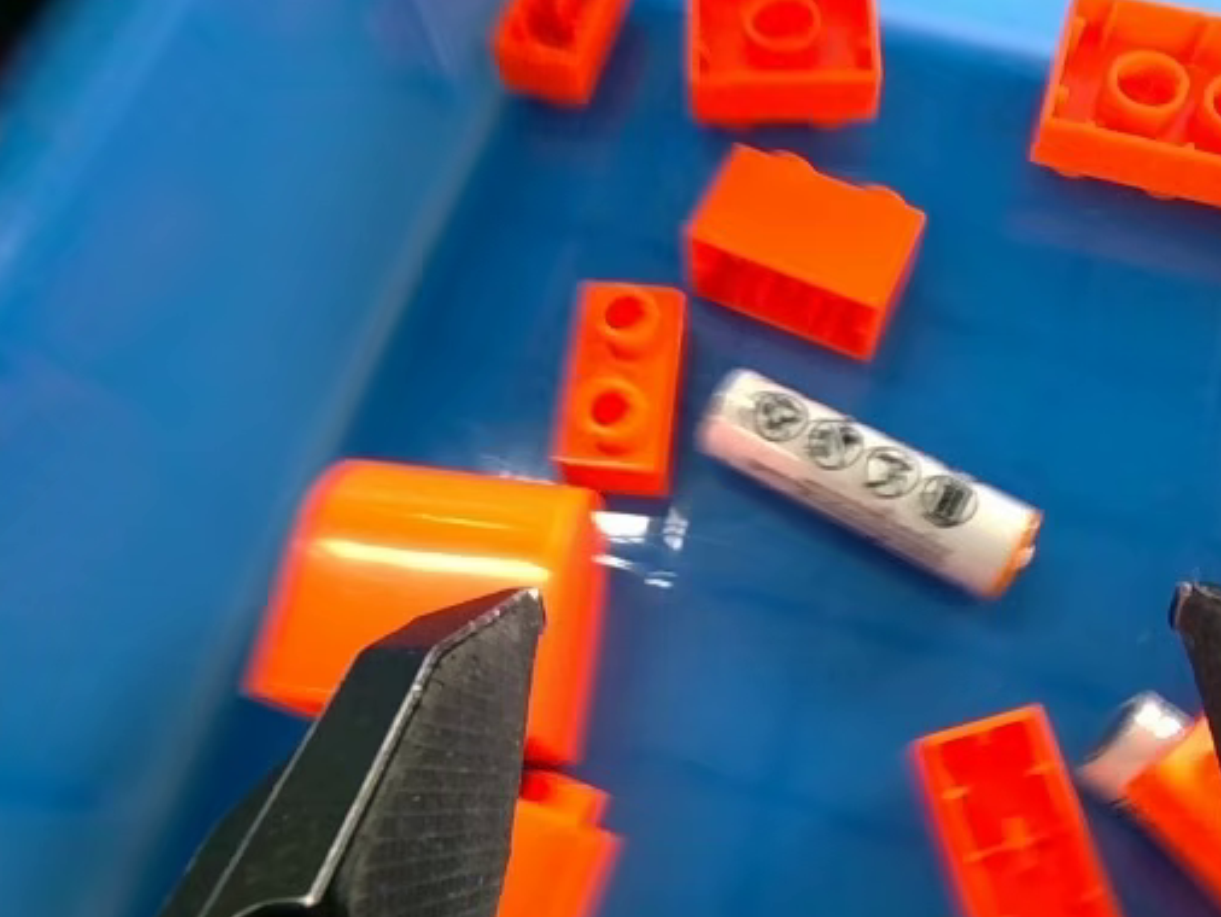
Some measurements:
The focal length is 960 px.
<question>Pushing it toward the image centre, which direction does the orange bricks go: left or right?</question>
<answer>left</answer>
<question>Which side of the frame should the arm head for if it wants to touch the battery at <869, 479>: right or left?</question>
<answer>right</answer>
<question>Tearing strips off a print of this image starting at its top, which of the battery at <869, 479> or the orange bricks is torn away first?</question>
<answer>the orange bricks</answer>
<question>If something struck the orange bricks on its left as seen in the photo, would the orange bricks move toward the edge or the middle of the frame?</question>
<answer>the edge</answer>
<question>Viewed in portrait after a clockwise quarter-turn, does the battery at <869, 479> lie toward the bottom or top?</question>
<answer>bottom</answer>
